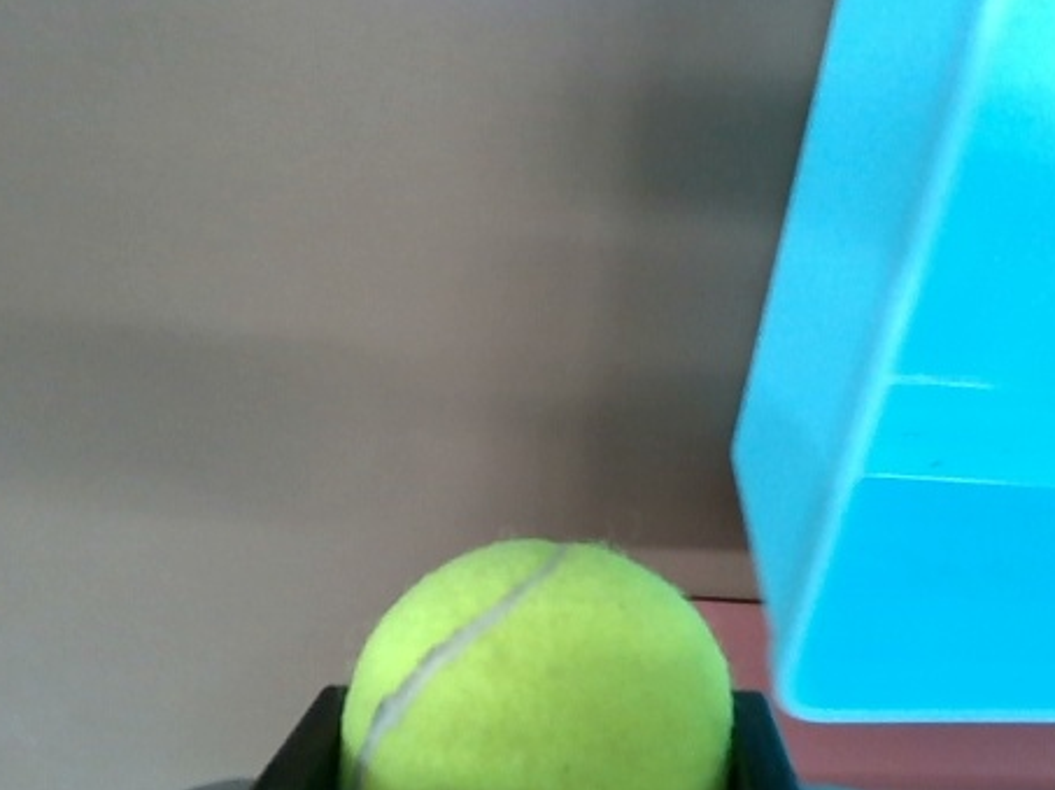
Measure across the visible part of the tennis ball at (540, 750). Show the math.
Real span: about 5.7 cm
Edge pixels: (343, 750), (727, 750)
Span in pixels = 727 - 343 = 384 px
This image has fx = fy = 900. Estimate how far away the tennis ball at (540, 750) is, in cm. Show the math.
Distance from the camera = focal length * real span / span in pixels = 900 * 5.7 / 384 = 13.4 cm
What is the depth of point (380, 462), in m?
0.291
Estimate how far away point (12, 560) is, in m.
0.294
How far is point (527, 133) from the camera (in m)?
0.244
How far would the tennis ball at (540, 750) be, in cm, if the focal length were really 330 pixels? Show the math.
Distance from the camera = focal length * real span / span in pixels = 330 * 5.7 / 384 = 4.9 cm
